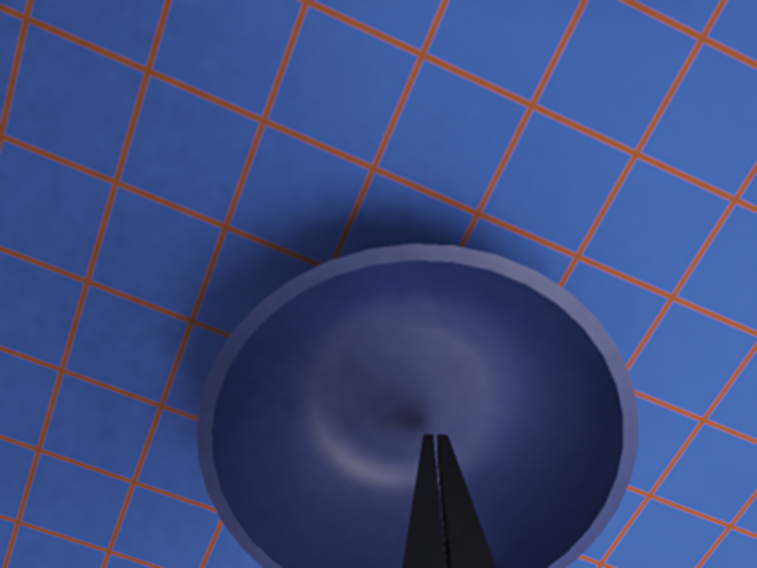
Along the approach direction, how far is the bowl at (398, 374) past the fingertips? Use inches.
0.3 inches ahead.
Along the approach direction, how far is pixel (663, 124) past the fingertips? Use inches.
0.5 inches ahead.
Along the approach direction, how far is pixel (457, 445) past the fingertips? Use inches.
0.3 inches ahead.
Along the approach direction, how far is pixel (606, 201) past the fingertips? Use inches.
0.5 inches ahead.
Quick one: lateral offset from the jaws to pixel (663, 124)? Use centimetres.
My estimate is 4.6 centimetres to the right.
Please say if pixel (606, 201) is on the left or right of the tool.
Right for pixel (606, 201).
